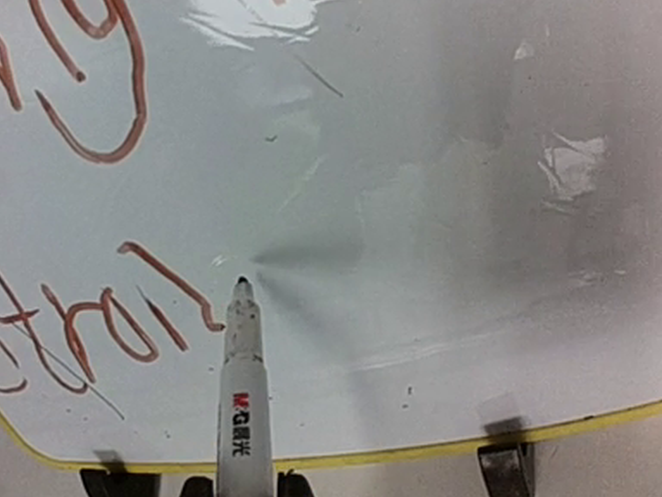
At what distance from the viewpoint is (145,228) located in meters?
0.155

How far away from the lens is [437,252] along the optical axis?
0.146m

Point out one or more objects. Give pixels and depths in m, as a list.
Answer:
- white marker (242,430): 0.103 m

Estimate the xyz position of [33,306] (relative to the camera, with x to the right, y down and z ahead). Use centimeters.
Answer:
(-9.8, 2.1, 18.0)

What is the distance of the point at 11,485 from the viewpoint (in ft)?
0.864

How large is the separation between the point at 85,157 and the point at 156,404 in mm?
94

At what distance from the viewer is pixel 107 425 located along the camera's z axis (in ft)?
0.685

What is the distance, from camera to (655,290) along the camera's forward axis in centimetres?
14.4

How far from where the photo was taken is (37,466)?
0.864 feet

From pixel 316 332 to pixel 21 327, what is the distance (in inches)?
4.14

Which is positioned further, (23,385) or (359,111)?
(23,385)

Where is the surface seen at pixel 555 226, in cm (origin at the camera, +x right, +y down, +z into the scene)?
(5.5, -0.4, 13.8)

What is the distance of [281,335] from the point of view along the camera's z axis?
0.556ft

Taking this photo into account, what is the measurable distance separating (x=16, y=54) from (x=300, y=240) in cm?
8.8

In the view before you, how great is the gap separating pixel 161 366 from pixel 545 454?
13.6 centimetres

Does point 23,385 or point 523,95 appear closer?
point 523,95

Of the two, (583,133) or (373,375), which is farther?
(373,375)

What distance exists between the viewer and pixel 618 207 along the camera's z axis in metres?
0.133
